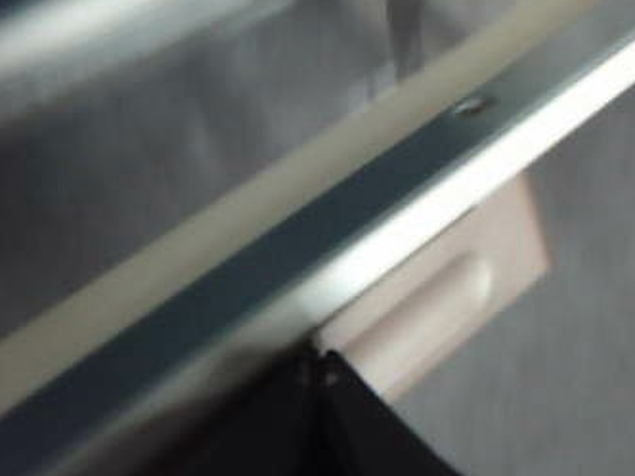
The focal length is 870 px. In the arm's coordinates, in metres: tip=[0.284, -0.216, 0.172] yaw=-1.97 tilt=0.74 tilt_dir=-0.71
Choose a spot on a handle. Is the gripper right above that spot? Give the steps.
Handle: pixel (437, 301)
Going straight down, the gripper lands at: (180, 470)
Offset right in the picture ≈ 0.026 m
Offset up in the picture ≈ 0.022 m
Picture right, in the arm's axes = (cos(yaw), sin(yaw)) = (cos(-1.97), sin(-1.97)) = (-0.389, -0.921)
Picture up, in the arm's axes = (-sin(yaw), cos(yaw)) = (0.921, -0.389)
Move = offset right · picture right + offset up · picture up = 0.026 · (-0.389, -0.921) + 0.022 · (0.921, -0.389) = (0.010, -0.033) m
Target = tip + move = (0.284, -0.216) + (0.010, -0.033) = (0.294, -0.249) m
Length of the move = √(0.010² + (-0.033)²) = 0.034 m
Lined up (within 0.02 m)? 0.034 ≥ 0.02, so no
